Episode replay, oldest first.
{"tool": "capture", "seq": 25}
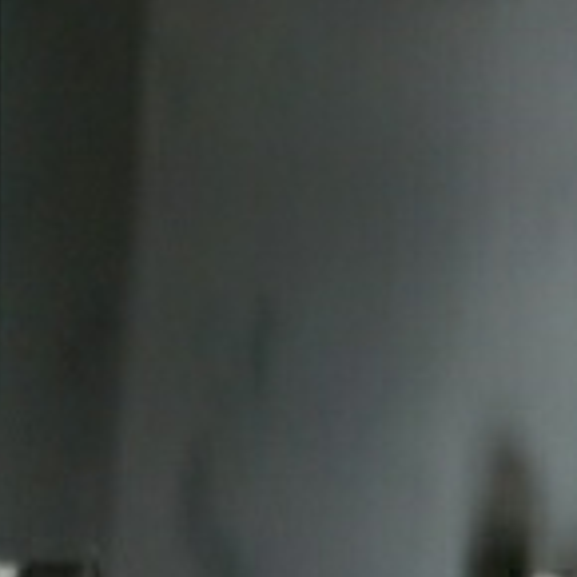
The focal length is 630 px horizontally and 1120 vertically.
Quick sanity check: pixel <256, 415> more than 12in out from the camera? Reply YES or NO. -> NO.
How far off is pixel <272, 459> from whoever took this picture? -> 6.0in.
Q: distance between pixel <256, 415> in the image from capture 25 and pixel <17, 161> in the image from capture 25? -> 2.5in.
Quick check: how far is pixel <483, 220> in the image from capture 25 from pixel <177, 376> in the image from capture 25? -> 2.9in.
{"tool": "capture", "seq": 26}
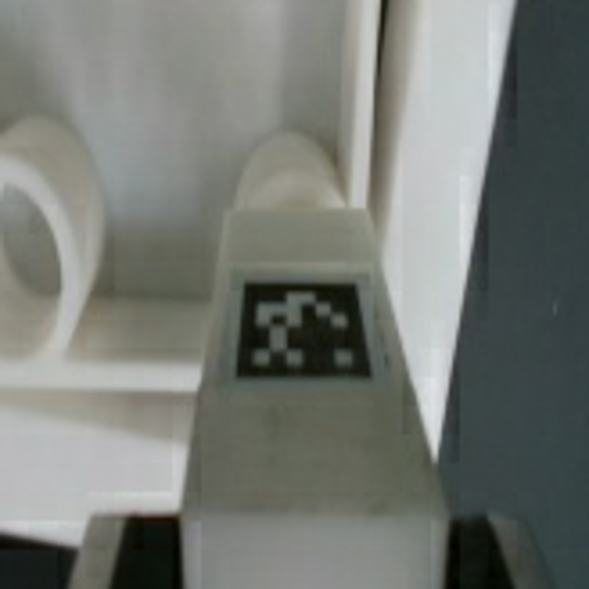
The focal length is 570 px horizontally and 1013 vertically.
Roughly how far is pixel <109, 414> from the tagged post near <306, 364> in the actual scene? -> 3.1in.
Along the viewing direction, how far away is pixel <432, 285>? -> 5.4in.
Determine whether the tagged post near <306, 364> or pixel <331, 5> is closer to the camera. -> The tagged post near <306, 364>.
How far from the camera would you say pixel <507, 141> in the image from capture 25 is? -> 5.5in.
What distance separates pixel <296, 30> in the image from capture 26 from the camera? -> 6.0in.
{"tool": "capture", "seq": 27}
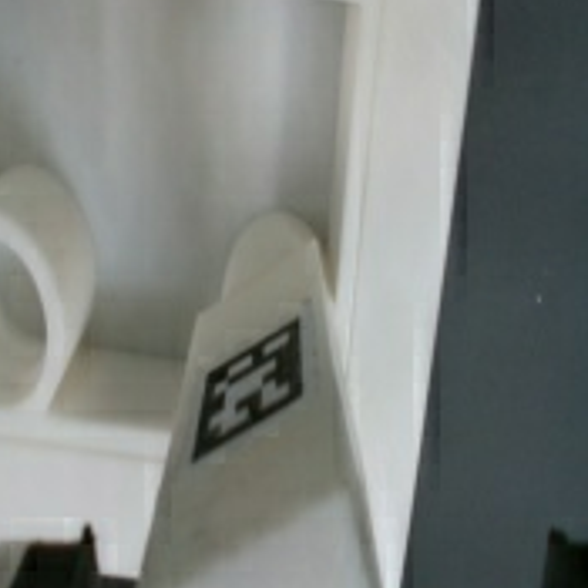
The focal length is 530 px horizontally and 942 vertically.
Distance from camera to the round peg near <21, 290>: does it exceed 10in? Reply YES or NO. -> NO.
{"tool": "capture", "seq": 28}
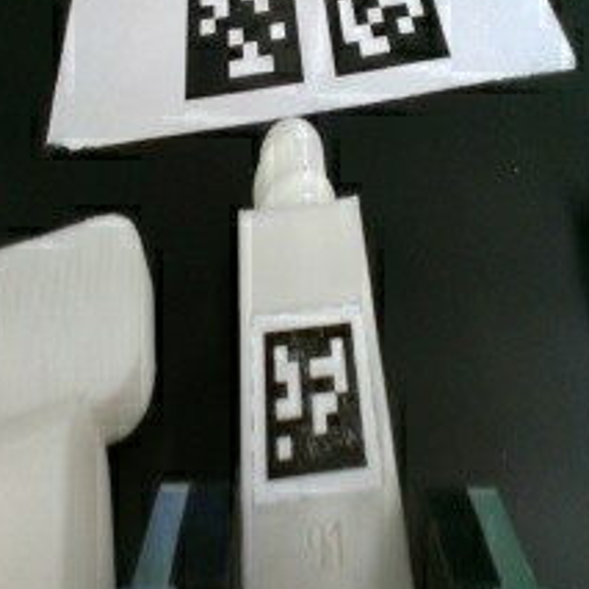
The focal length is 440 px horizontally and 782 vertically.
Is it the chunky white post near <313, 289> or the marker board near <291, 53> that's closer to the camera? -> The chunky white post.
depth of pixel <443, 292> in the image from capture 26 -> 5.5in.
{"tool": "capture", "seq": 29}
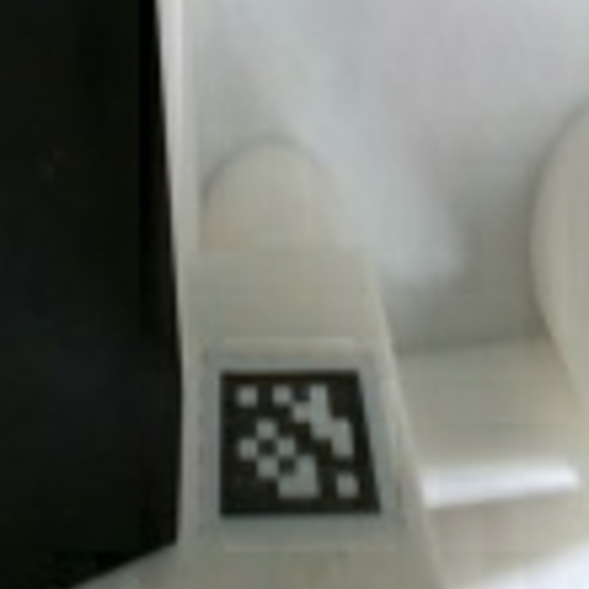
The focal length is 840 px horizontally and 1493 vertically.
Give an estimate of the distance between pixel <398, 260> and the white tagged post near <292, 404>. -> 2.4in.
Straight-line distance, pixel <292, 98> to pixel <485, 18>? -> 1.5in.
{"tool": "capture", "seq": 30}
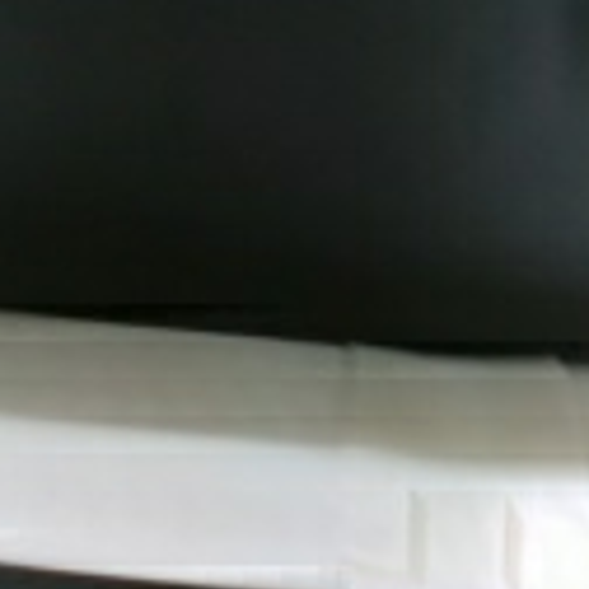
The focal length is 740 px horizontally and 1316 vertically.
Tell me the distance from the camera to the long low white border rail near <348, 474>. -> 6.0in.
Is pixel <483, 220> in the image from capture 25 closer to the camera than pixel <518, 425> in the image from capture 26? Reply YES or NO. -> YES.
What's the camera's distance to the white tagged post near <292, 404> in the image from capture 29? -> 4.7in.
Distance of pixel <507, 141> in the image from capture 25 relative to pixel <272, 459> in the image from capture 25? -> 2.7in.
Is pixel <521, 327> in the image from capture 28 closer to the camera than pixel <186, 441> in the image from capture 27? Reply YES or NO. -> NO.
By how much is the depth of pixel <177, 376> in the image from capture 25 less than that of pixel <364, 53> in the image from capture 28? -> 1.3in.
